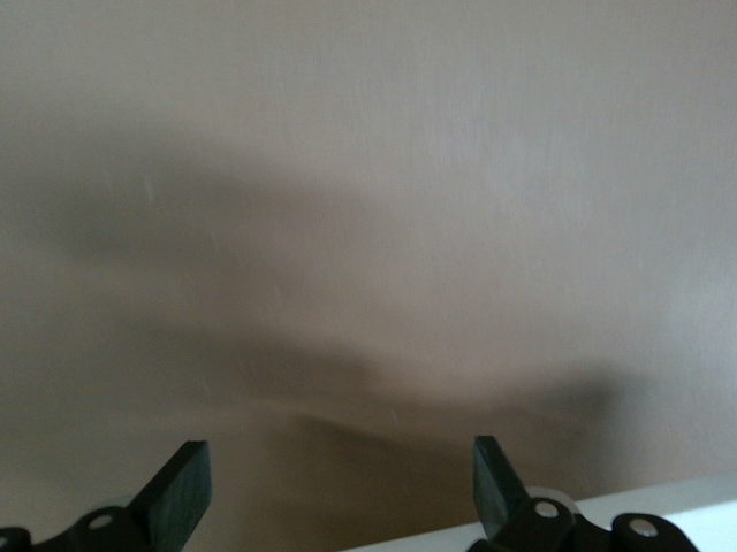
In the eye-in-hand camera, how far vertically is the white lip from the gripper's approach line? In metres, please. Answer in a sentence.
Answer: In the gripper's frame, the white lip's up/down displacement from the approach line is 0.037 m down.
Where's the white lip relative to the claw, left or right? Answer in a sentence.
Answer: To reach the white lip, the hand has to go right.
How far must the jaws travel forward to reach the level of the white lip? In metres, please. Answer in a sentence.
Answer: The gripper's remaining advance to be level with the white lip is 0.028 m.
